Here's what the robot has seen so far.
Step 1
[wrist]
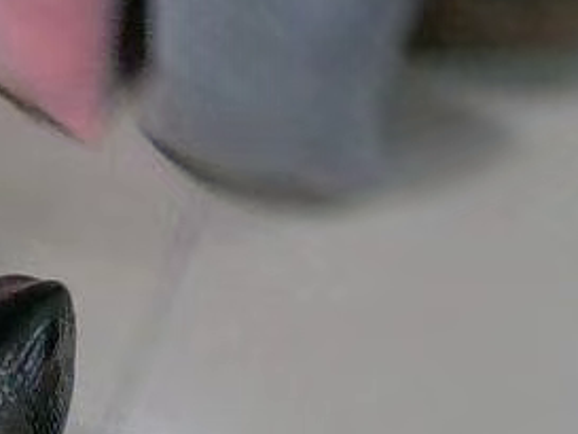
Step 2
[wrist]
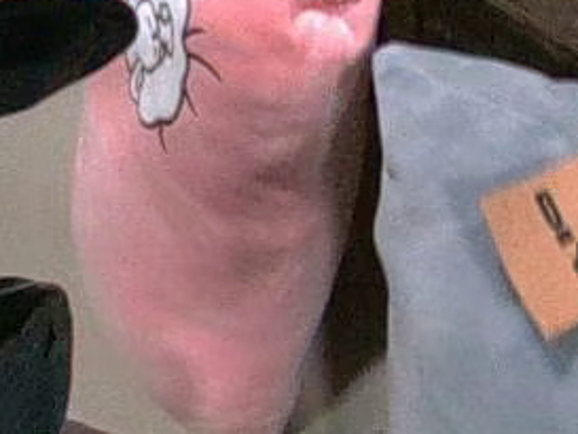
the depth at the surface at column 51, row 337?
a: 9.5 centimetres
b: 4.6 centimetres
a

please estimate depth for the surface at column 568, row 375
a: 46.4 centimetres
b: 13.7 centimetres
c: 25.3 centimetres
c

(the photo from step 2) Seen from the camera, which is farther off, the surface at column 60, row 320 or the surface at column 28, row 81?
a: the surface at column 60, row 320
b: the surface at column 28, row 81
b

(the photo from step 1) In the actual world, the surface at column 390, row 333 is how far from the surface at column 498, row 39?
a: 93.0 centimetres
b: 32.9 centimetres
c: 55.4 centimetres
b

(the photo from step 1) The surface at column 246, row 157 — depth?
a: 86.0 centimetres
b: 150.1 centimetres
a

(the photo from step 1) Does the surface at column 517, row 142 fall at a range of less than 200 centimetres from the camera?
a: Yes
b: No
a

